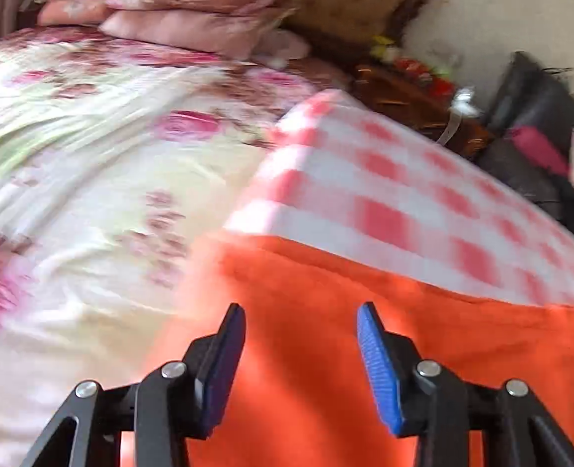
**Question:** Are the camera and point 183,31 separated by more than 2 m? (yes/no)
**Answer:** No.

